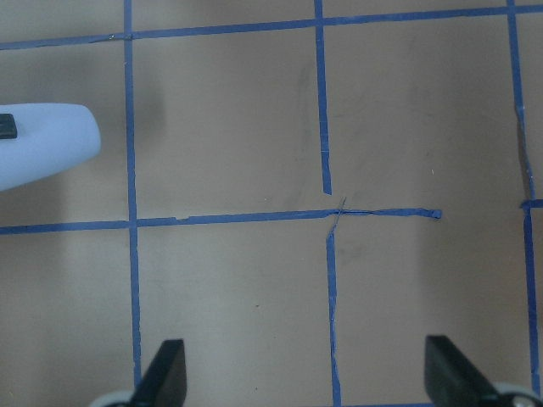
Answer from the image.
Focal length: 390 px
What's the range from the camera to pixel (x=316, y=293)? I need it in cm. Number only.
48.2
Tell me the distance from the viewpoint to pixel (x=203, y=347). I need it in cm. Number only.
48.6
Guess how far pixel (x=199, y=133) is from the lens. I need it in cm. Number only.
49.3
From the camera, how far is pixel (x=414, y=150)? I need it in cm. Number only.
48.2
Estimate the true distance between pixel (x=148, y=35) and pixel (x=125, y=242). I need it in cm. Number only.
26.5
Straight-line distance, pixel (x=316, y=293) to pixel (x=203, y=347)? I need it in cm. Number only.
15.6
